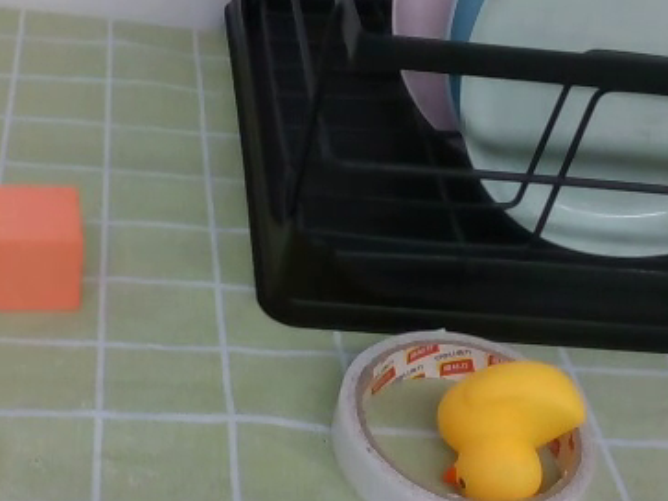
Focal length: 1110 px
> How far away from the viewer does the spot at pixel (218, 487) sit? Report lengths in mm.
395
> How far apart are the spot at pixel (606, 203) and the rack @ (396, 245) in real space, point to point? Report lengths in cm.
11.1
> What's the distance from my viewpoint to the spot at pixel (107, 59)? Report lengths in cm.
64.0
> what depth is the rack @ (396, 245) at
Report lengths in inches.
18.6
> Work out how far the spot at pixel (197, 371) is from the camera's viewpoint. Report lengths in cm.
44.2
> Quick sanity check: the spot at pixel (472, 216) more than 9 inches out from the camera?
yes
